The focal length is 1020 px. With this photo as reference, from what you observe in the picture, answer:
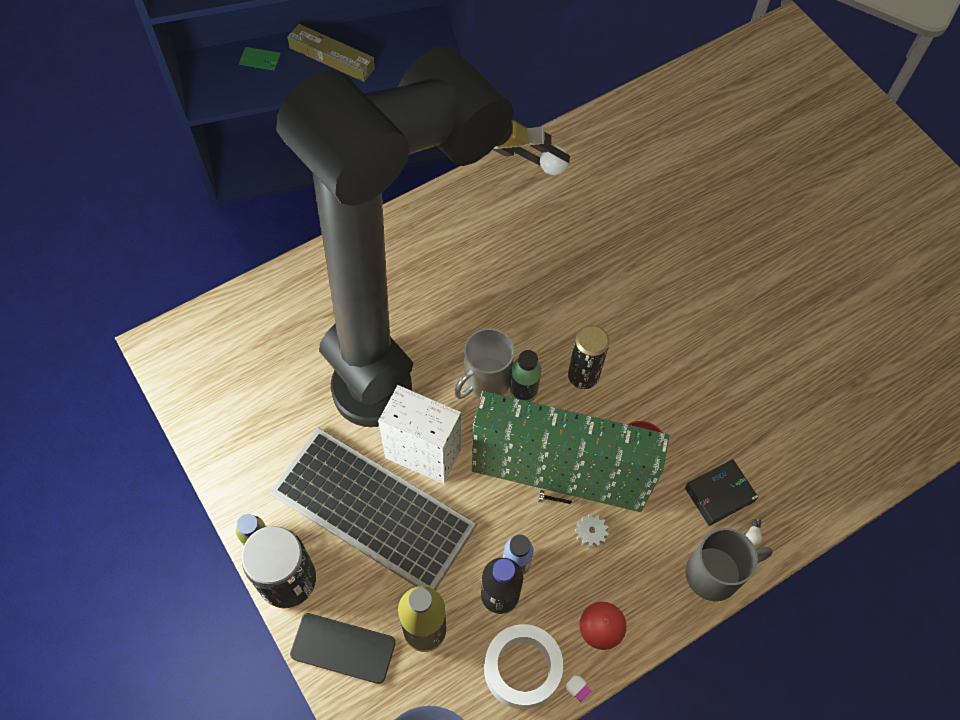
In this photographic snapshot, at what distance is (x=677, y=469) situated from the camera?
1.630 metres

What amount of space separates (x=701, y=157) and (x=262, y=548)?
42.27 inches

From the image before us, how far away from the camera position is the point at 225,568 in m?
2.194

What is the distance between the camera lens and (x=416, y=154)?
2662 mm

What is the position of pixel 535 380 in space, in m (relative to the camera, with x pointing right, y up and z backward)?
(0.087, -0.032, -1.603)

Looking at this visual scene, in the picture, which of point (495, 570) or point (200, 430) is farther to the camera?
point (200, 430)

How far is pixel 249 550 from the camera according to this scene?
1413 millimetres

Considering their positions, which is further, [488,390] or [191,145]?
[191,145]

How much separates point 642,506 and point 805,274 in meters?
0.542

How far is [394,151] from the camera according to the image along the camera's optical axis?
1094 mm

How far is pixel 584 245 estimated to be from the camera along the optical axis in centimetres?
181.1

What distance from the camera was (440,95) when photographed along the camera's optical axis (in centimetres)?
118.8

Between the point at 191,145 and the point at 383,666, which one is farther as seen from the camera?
the point at 191,145

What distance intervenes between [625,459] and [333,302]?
460 millimetres

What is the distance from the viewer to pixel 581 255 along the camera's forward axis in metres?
1.802

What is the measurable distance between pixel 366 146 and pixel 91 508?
4.946 feet

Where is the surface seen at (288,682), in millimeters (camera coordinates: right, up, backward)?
(-393, -662, -2093)
